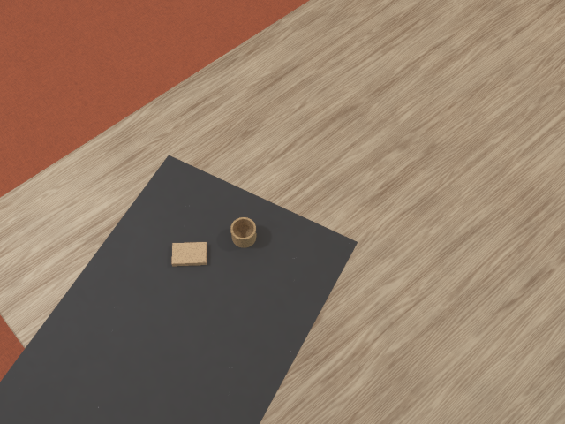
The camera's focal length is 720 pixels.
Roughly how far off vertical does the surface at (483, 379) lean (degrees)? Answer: 90 degrees.
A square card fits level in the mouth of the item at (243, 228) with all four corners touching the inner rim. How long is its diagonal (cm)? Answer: 3.4 centimeters.
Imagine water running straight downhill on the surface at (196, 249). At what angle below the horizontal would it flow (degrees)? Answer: 0 degrees.
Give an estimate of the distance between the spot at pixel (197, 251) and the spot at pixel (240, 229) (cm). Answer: 8.0 centimeters.
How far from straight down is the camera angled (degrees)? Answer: 30 degrees.
